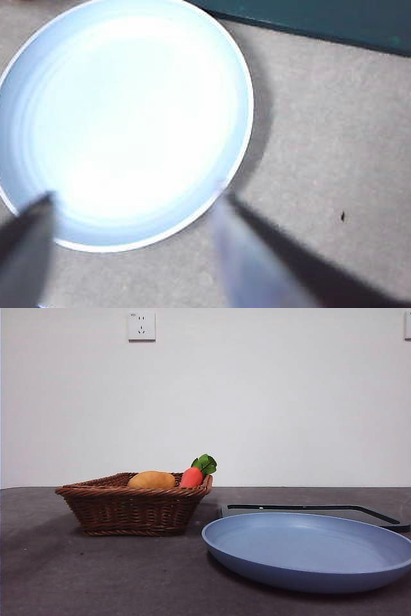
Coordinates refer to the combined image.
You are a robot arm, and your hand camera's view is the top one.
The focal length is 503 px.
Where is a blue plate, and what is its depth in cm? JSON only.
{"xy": [119, 116], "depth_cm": 38.5}
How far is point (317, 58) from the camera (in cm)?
36.3
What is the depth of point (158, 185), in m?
0.355
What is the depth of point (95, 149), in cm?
37.9
